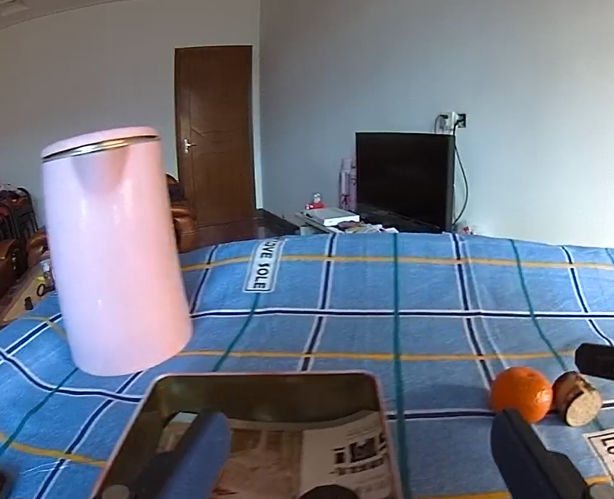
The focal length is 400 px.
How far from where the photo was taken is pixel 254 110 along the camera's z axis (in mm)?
4405

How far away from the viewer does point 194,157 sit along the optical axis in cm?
423.3

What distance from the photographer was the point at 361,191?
227.2 cm

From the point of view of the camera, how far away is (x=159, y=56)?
3.725 metres

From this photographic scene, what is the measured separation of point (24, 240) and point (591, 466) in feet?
13.069

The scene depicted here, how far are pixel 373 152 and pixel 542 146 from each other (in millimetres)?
960

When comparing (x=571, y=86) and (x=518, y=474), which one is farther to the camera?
(x=571, y=86)

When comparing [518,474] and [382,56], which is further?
[382,56]

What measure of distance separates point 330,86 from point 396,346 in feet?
9.183

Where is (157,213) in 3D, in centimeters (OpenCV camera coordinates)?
(-13.8, -3.6, 34.3)

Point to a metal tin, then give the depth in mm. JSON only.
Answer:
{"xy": [265, 382], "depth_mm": 245}

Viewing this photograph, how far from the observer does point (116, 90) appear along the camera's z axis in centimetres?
360.2

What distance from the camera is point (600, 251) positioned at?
0.438 m

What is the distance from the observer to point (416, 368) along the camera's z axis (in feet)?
1.027

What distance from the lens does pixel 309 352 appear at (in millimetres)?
349

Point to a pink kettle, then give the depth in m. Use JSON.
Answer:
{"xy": [115, 254], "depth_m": 0.314}

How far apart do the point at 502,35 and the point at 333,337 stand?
163.3cm

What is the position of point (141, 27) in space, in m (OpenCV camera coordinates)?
(-1.847, -2.457, 3.535)

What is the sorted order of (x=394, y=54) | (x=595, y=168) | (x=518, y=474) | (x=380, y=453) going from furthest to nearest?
(x=394, y=54)
(x=595, y=168)
(x=380, y=453)
(x=518, y=474)
